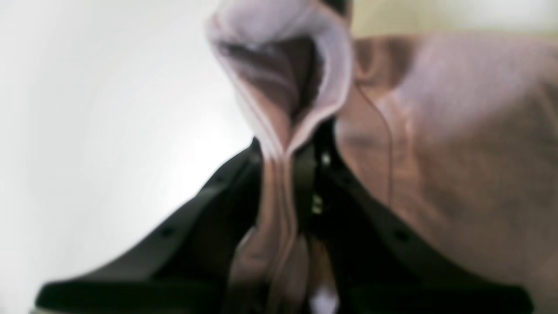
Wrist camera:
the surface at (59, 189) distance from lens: 17.7 cm
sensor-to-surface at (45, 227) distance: 18.9 cm
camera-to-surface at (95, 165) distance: 16.9 cm
